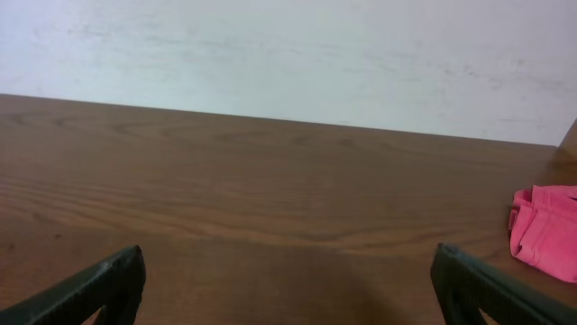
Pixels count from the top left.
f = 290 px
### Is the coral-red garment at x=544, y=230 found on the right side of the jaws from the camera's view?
yes

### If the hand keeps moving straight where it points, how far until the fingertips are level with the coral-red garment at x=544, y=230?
20.9 cm

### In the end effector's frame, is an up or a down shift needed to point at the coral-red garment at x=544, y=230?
down

